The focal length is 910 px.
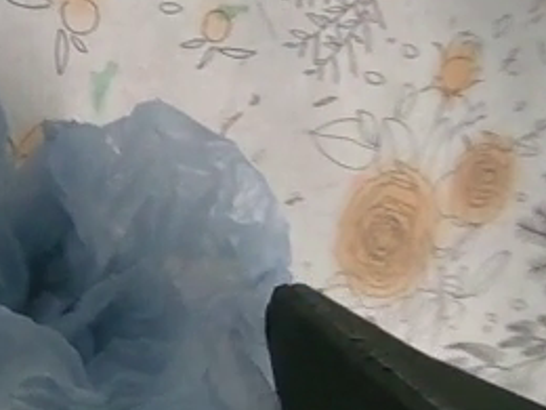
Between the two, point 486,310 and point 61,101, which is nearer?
point 61,101

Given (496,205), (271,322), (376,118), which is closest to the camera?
(271,322)

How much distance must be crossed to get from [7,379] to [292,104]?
14.1 centimetres

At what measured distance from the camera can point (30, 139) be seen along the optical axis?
0.201 metres

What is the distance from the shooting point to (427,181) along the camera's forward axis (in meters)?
0.289

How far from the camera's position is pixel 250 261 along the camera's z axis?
15.9cm

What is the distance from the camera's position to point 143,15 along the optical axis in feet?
0.708

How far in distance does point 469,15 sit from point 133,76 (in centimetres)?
11.8

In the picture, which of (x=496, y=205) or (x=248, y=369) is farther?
(x=496, y=205)

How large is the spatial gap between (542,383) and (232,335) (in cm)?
21.7

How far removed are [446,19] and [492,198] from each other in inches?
2.40

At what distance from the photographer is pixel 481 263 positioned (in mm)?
311

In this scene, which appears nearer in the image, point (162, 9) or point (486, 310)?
point (162, 9)

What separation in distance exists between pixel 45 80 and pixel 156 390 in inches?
3.50

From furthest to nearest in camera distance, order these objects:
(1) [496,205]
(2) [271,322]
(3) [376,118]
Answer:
(1) [496,205], (3) [376,118], (2) [271,322]

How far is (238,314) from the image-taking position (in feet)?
0.508

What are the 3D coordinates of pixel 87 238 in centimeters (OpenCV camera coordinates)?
(-3.0, 0.6, 14.6)

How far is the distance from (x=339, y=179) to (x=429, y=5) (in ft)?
0.190

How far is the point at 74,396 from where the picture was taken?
134 mm

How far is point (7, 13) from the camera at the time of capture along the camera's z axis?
19.3cm

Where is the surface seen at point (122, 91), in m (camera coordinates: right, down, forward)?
(-0.036, -0.027, 0.216)

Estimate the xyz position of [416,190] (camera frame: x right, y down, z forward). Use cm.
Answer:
(4.1, -0.5, 28.6)

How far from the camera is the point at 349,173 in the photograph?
268mm
